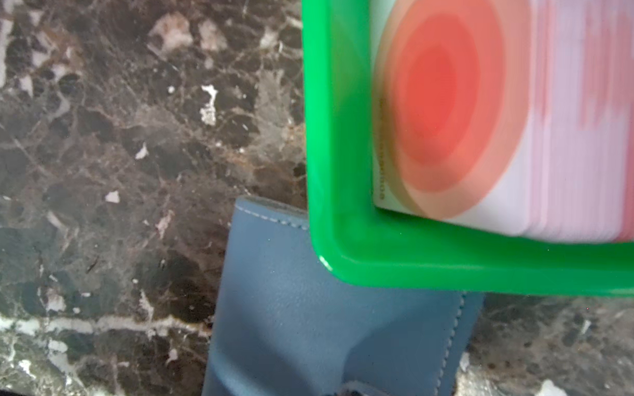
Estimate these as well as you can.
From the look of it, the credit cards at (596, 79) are 5.4 cm from the camera.
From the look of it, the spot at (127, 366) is 14.2 cm from the camera.
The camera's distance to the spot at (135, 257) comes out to 13.6 cm.
